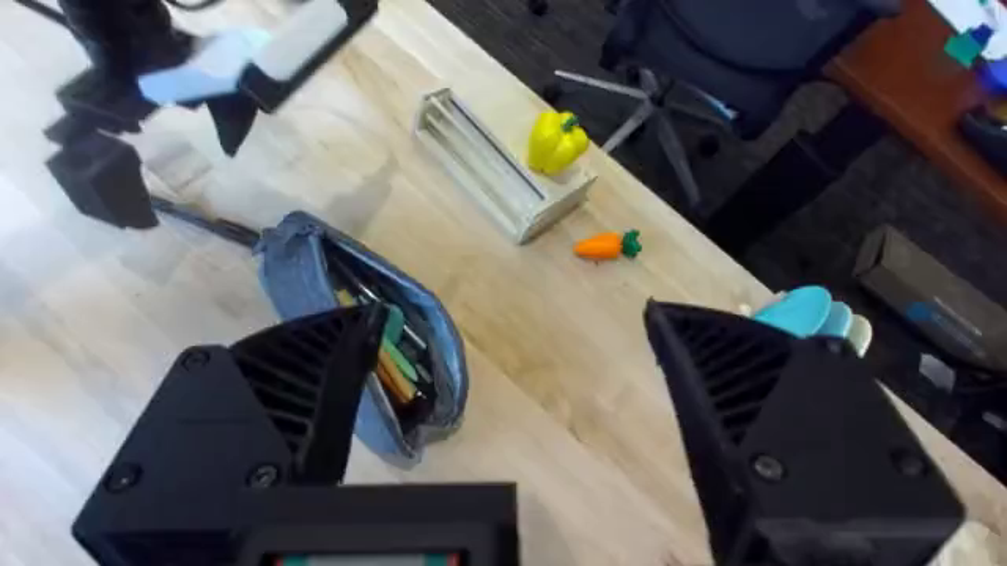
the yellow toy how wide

6.2 cm

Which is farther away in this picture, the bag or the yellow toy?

the yellow toy

